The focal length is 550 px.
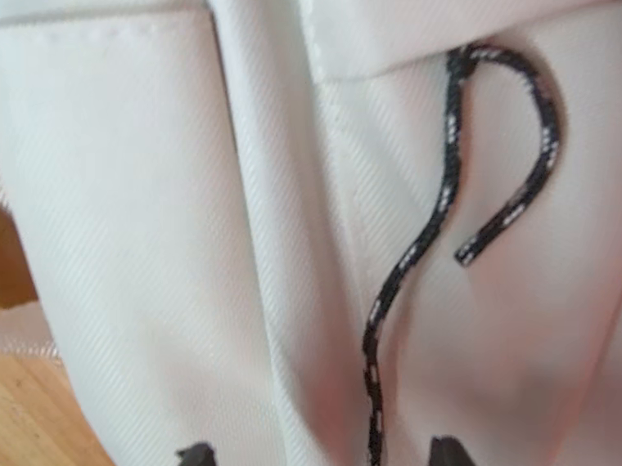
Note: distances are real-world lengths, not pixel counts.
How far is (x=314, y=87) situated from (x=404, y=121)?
0.018 metres

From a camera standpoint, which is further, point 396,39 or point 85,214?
point 85,214

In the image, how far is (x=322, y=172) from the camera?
4.36 inches

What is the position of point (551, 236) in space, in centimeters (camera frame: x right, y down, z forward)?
(5.1, 0.0, 11.6)

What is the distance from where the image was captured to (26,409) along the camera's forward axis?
170 millimetres

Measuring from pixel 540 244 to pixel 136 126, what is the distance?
0.085m

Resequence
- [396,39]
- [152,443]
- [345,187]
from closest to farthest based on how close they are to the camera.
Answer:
[396,39] < [345,187] < [152,443]

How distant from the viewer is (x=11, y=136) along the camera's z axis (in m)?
0.108

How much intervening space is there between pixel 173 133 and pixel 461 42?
5.5cm

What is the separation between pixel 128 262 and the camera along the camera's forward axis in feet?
0.383

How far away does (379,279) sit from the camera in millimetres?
121

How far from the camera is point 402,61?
0.310 feet

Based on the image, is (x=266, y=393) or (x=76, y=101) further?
(x=266, y=393)

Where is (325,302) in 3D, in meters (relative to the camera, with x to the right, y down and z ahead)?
(0.003, 0.013, 0.122)

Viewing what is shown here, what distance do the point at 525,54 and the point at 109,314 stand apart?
98 millimetres

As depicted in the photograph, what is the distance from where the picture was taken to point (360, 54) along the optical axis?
94 millimetres

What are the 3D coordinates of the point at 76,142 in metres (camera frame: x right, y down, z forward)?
(-0.045, -0.017, 0.105)

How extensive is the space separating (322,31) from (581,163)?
0.189 feet

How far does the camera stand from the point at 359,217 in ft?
0.378

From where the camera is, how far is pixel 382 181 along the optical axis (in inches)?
4.32

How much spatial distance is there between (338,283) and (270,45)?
0.165ft

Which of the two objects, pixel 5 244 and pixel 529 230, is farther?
pixel 5 244

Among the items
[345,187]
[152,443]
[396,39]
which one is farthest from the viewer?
[152,443]
